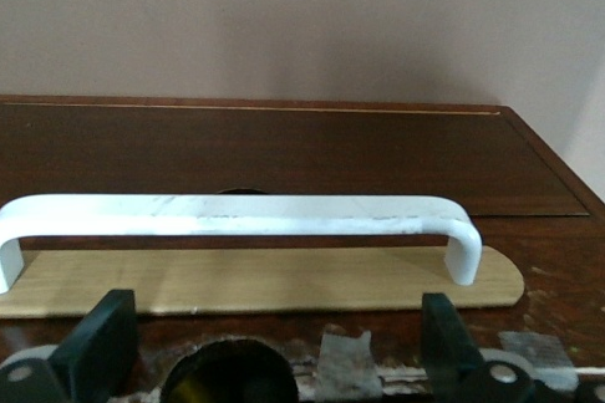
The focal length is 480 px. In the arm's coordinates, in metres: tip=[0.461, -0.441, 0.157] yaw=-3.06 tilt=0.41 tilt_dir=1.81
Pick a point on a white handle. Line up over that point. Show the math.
White handle: pixel (227, 214)
Going straight down, the gripper lands at: (279, 318)
Error right in the image ≈ -0.014 m
Error up in the image ≈ 0.040 m
Image right, in the arm's axes = (cos(yaw), sin(yaw)) = (cos(-3.06), sin(-3.06)) = (-0.997, -0.082)
Image up, in the arm's axes = (-sin(yaw), cos(yaw)) = (0.082, -0.997)
Move = error right × image right + error up × image up = -0.014 × (-0.997, -0.082) + 0.040 × (0.082, -0.997) = (0.017, -0.039) m
Target = tip + move = (0.461, -0.441) + (0.017, -0.039) = (0.478, -0.480) m
Distance to move = √(0.017² + (-0.039)²) = 0.043 m
Lined up already (within 0.02 m)? 0.043 ≥ 0.02, so no
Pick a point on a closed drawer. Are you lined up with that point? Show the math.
Closed drawer: pixel (219, 157)
Going straight down, the gripper lands at: (279, 318)
Error right in the image ≈ -0.029 m
Error up in the image ≈ 0.005 m
Image right, in the arm's axes = (cos(yaw), sin(yaw)) = (cos(-3.06), sin(-3.06)) = (-0.997, -0.082)
Image up, in the arm's axes = (-sin(yaw), cos(yaw)) = (0.082, -0.997)
Move = error right × image right + error up × image up = -0.029 × (-0.997, -0.082) + 0.005 × (0.082, -0.997) = (0.029, -0.003) m
Target = tip + move = (0.461, -0.441) + (0.029, -0.003) = (0.490, -0.444) m
Distance to move = √(0.029² + (-0.003)²) = 0.029 m
Lined up (within 0.02 m)? 0.029 ≥ 0.02, so no
